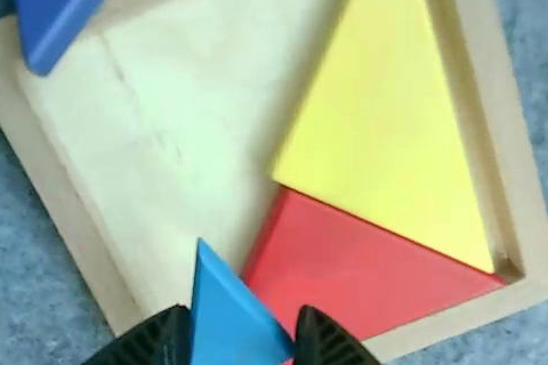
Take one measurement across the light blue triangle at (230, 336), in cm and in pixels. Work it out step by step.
True span ≈ 2.2 cm
Opposite edges: (191, 333), (292, 342)
Apparent span = √((292 − 191)² + (342 − 333)²) = 101 px
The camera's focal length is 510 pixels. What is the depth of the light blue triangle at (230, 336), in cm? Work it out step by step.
Distance from the camera = focal length × true span ÷ apparent span = 510 × 2.2 ÷ 101 = 11.1 cm
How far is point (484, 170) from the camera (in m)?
0.138
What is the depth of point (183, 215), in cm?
13.9
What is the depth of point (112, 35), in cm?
12.5
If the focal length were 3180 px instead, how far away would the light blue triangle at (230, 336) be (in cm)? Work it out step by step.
Distance from the camera = focal length × true span ÷ apparent span = 3180 × 2.2 ÷ 101 = 69.3 cm
